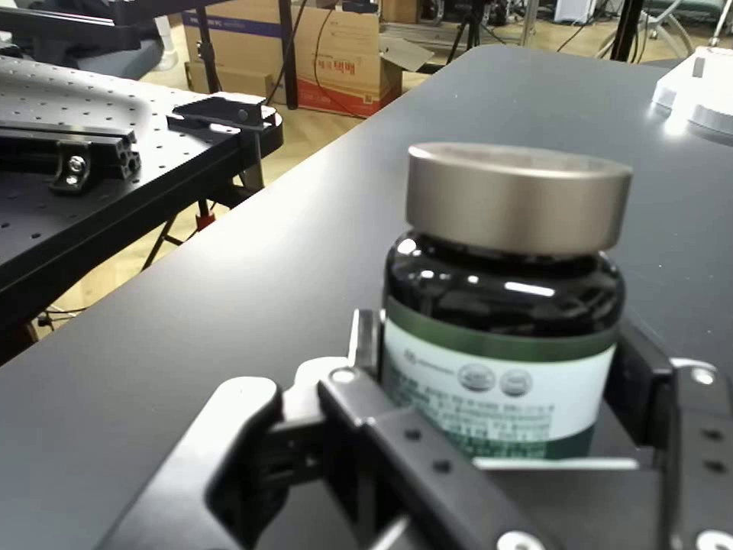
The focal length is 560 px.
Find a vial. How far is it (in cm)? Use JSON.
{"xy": [504, 285], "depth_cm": 12.2}
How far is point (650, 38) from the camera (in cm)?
362.2
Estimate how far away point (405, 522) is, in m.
0.084
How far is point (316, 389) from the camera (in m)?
0.122
